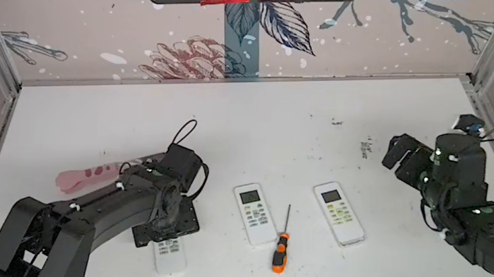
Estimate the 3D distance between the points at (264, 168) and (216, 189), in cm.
12.1
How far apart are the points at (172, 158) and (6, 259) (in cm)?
33.3
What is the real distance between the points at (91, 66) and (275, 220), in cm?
61.7
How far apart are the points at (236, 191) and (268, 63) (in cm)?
39.1
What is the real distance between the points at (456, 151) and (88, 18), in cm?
84.6
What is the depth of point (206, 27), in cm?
116.7
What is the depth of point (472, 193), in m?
0.675
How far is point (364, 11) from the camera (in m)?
1.143
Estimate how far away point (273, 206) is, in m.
1.005
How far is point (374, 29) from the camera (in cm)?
117.6
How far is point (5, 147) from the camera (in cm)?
112.4
